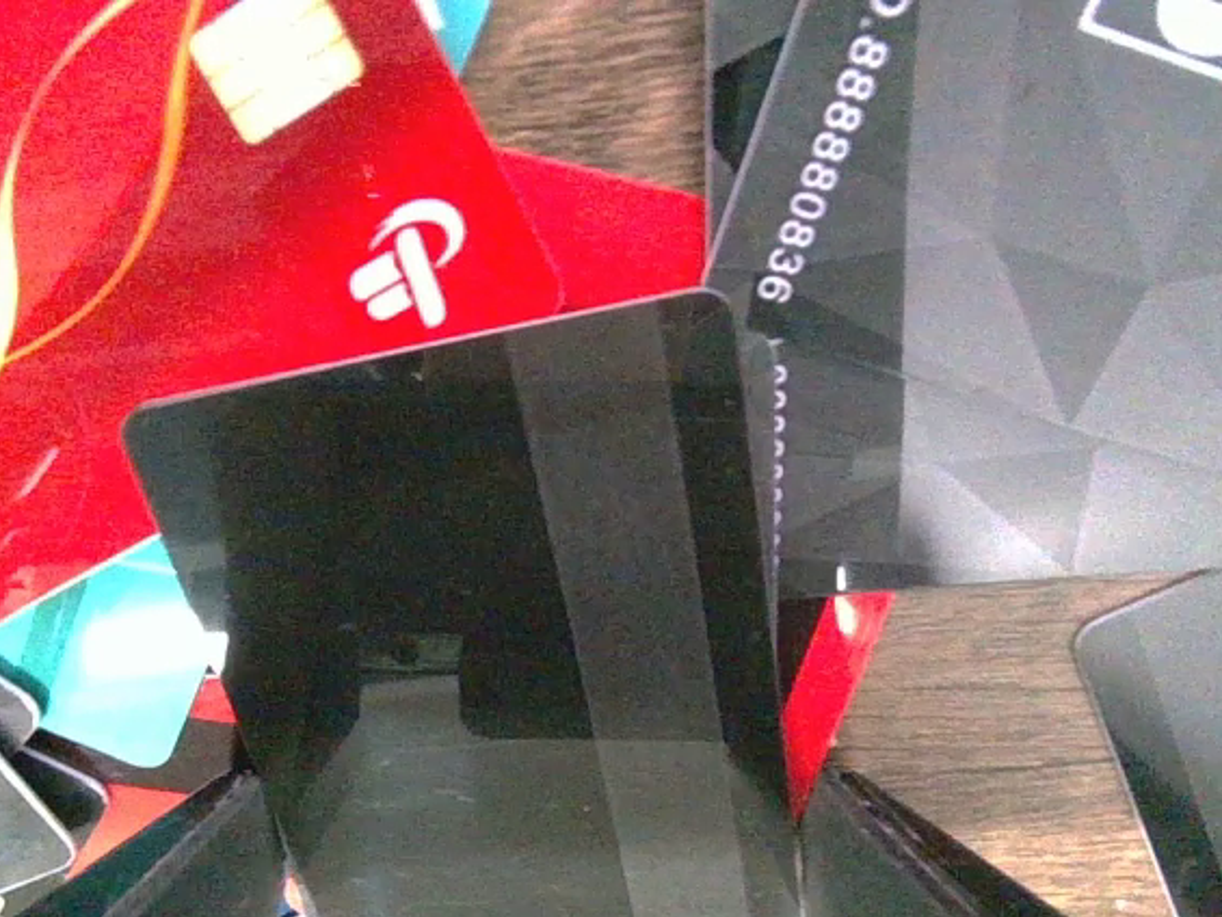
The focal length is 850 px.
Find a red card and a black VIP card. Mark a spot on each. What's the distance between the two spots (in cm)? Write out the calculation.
Red card: pixel (355, 232), depth ≈ 6.8 cm
Black VIP card: pixel (528, 496), depth ≈ 7.5 cm
Gap across the image ≈ 2.5 cm
Depth gap = 7.5 − 6.8 = 0.7 cm
Total distance = √(gap across the image² + depth gap²) = √(2.5² + 0.7²) = 2.6 cm
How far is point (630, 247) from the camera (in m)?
0.07
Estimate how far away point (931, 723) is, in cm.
8.8
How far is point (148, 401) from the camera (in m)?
0.07
